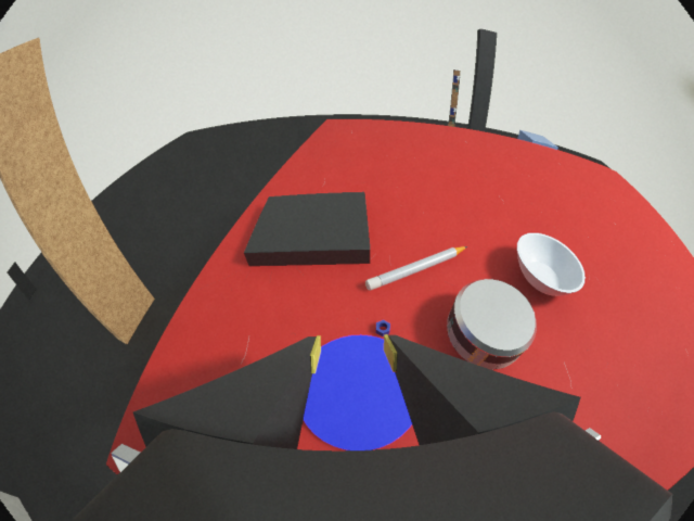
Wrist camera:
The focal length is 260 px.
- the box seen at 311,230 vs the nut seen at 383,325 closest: the nut
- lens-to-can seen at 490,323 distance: 7.7in
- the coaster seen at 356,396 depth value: 7.4in
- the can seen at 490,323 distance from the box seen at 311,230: 8.7in
